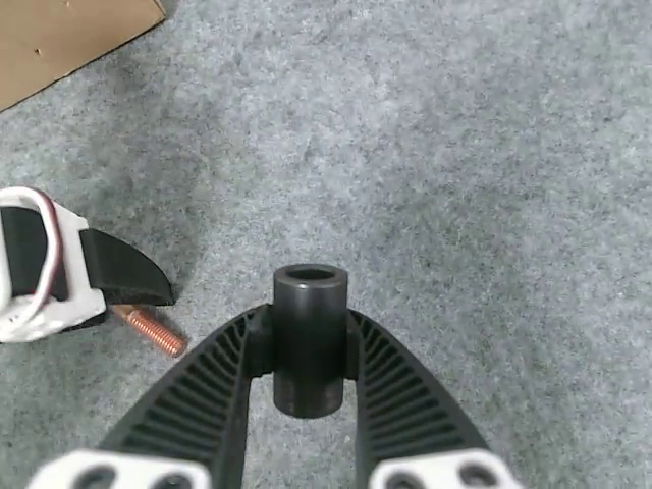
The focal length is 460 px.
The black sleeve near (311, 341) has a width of 0.02m.
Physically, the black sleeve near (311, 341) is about 0.04m in length.
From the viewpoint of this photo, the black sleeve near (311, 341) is 0.12m away.
